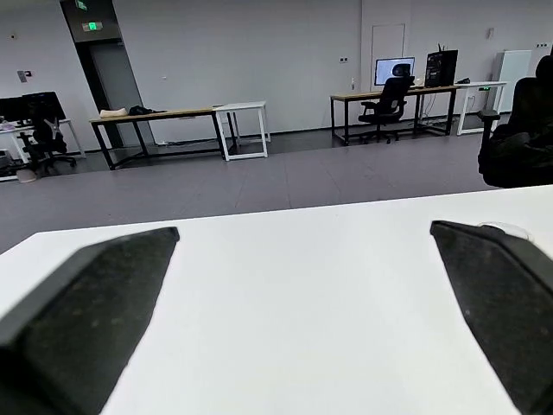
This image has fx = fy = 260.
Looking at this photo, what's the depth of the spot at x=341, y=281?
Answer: 32.2 cm
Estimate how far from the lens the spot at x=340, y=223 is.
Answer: 44.1 cm
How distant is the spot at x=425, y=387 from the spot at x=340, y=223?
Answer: 27.0 cm
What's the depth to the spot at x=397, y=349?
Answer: 23.4 cm
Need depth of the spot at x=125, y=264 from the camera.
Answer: 6.8 cm
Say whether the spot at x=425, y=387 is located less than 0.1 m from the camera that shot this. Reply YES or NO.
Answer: NO
